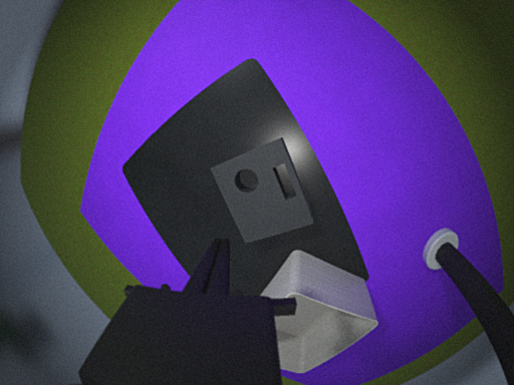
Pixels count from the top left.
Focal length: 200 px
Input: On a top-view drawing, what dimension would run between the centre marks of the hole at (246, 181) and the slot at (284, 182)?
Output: 5.8 cm
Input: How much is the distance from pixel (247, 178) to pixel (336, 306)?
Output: 24.5 cm
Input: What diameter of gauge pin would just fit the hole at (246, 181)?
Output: 3.7 cm
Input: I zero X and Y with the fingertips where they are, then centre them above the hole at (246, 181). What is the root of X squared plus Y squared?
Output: 2.3 cm
